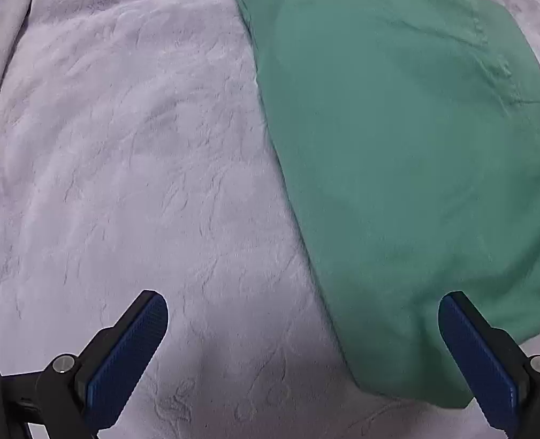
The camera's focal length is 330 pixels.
What's the depth to the point at 397,22 (m)? Just the number. -> 0.176
Out of the point at 80,73 and the point at 274,287, which is closer in? -> point at 274,287
Checking: how far is the point at 220,248 from my camera right now (m)? Just the number. -> 0.198
